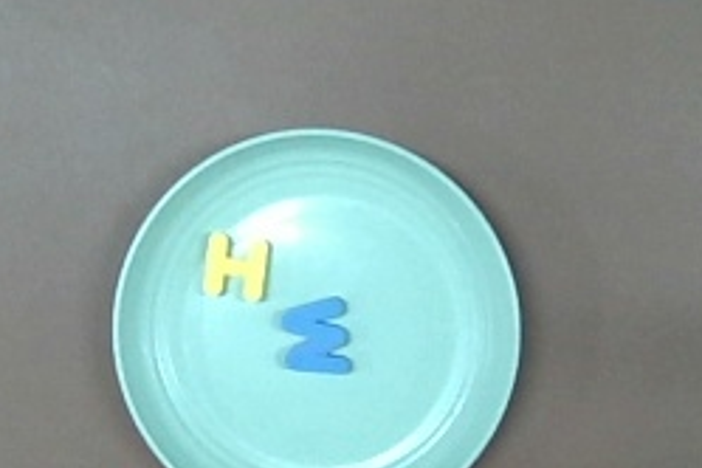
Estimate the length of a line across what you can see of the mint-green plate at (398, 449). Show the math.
Physical size ≈ 20.1 cm
Edges: (111, 332), (520, 332)
Apparent size = 520 − 111 = 409 px
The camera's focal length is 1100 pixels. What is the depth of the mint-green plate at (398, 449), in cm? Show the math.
Distance = focal length × physical size ÷ apparent size = 1100 × 20.1 ÷ 409 = 54.1 cm
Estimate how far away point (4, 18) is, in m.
0.544
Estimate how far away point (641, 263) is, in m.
0.545
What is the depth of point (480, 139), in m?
0.540
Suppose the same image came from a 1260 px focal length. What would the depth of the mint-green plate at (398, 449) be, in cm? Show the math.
Distance = focal length × physical size ÷ apparent size = 1260 × 20.1 ÷ 409 = 61.9 cm
